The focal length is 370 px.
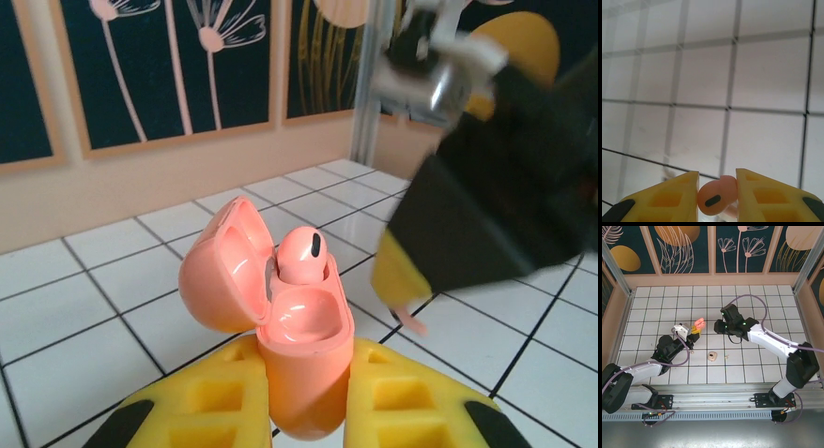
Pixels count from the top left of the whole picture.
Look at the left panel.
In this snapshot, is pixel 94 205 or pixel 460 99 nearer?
pixel 460 99

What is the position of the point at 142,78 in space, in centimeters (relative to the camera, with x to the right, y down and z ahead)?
(-21.2, -19.8, 49.9)

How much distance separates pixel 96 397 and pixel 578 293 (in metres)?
0.536

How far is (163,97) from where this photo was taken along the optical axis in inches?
20.83

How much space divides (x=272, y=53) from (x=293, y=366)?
64.5 cm

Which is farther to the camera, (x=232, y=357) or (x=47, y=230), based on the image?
(x=47, y=230)

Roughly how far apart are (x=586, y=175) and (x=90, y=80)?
1.688ft

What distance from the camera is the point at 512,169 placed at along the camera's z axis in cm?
13.2

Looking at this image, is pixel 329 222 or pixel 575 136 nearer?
pixel 575 136

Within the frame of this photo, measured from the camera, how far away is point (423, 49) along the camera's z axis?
16.5 centimetres

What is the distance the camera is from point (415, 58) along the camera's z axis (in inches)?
6.58

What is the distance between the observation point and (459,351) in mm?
361

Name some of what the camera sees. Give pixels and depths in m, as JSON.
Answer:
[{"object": "open salmon-pink charging case", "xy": [300, 361], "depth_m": 0.072}]

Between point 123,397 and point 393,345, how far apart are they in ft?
0.802

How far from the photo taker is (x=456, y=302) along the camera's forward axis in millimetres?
427

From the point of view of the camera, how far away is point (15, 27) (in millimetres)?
392

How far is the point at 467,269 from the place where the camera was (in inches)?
5.40

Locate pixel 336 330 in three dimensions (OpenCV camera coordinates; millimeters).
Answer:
(8, 24, 83)
